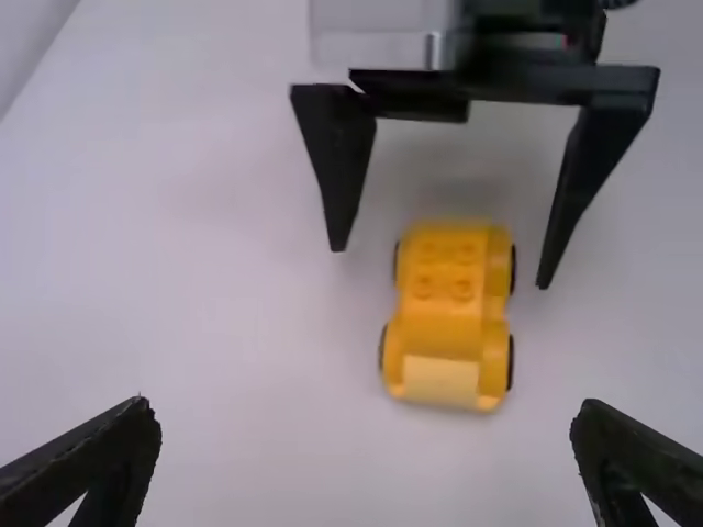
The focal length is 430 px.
* **camera-to-dark wheel at column 511, row 350 distance:** 7.7 in
* **the dark wheel at column 511, row 350 side relative to gripper (left/right):** right
